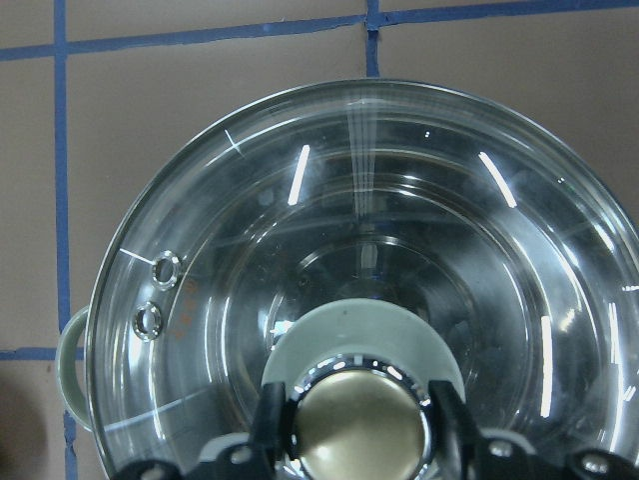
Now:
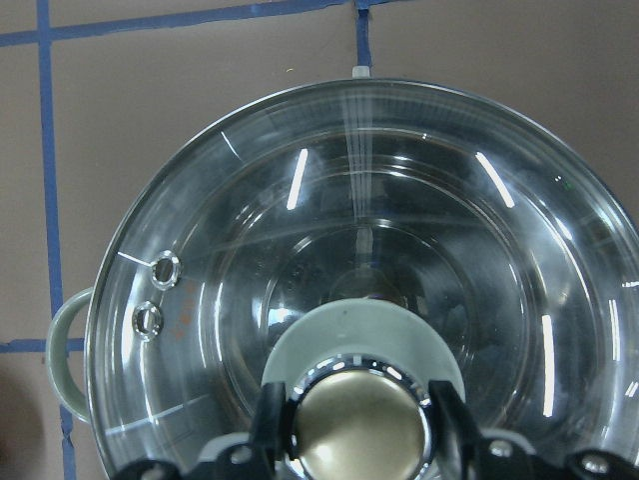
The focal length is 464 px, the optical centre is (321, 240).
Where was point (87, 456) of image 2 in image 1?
[89, 465]
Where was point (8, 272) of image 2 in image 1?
[17, 280]
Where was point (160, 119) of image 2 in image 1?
[171, 133]
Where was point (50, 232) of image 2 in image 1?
[60, 241]
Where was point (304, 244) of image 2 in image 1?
[310, 259]
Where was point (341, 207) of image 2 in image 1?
[349, 224]
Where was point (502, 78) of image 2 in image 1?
[508, 99]
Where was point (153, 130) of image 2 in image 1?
[164, 143]
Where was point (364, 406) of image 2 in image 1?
moved
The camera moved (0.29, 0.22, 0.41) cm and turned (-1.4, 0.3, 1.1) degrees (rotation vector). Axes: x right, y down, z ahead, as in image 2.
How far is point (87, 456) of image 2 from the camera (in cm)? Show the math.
Same point in image 1: (89, 465)
Lens distortion: small
Without the rotation = (89, 465) rotated by (1.4, -0.3, -1.1) degrees = (93, 456)
Parallax in x = 93 − 87 = 6 px, too small to triangulate
Depth ≈ 35.6 cm
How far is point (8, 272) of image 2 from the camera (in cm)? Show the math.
Same point in image 1: (17, 280)
Lens distortion: small
Without the rotation = (17, 280) rotated by (1.4, -0.3, -1.1) degrees = (15, 275)
Parallax in x = 15 − 8 = 7 px, too small to triangulate
Depth ≈ 36.2 cm
